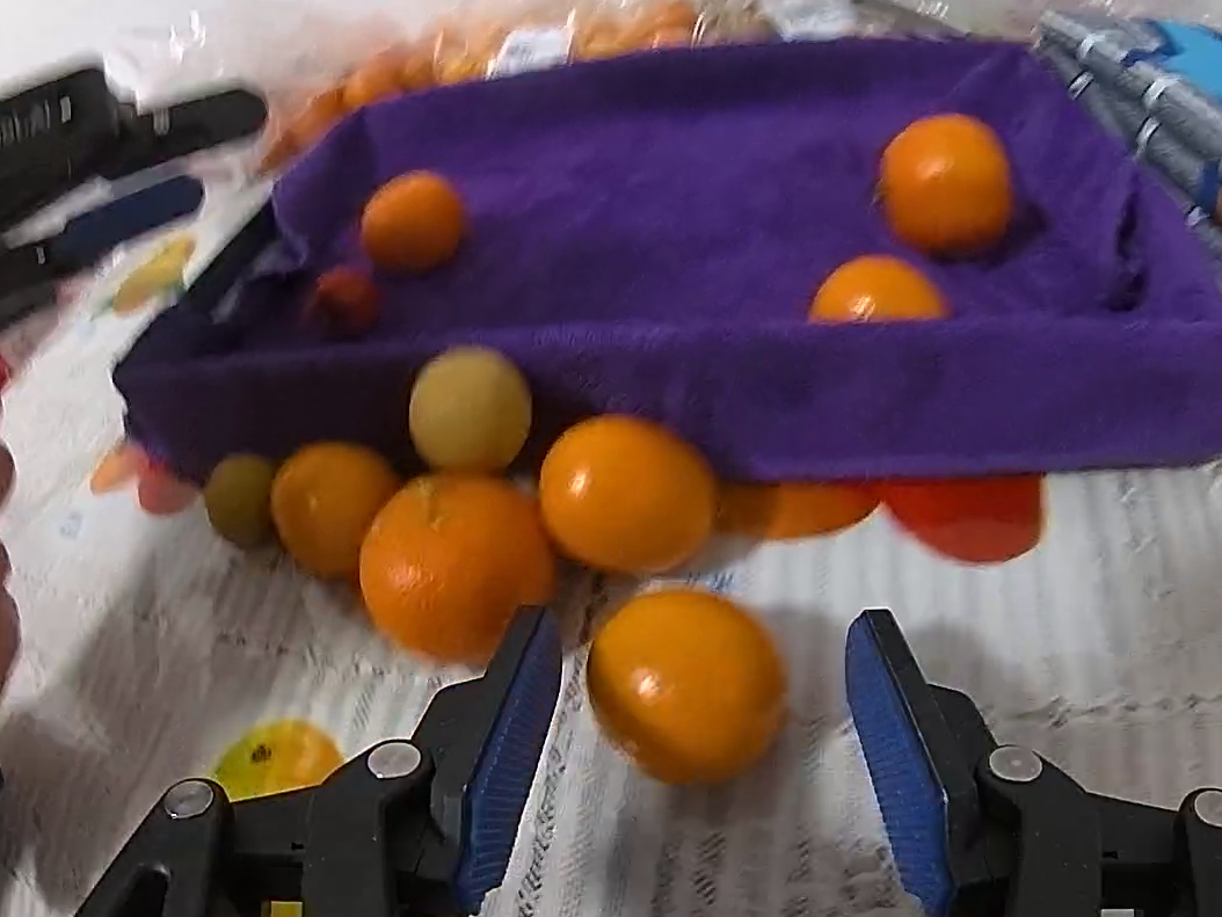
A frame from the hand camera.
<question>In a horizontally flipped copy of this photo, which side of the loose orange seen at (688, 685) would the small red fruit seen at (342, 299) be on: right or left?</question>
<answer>right</answer>
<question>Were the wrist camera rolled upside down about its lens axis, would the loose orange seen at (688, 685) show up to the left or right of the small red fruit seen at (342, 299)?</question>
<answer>left</answer>
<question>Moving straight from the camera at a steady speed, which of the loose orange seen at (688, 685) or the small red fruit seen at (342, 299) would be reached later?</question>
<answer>the small red fruit</answer>
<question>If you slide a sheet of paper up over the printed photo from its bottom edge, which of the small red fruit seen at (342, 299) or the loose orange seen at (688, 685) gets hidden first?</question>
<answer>the loose orange</answer>
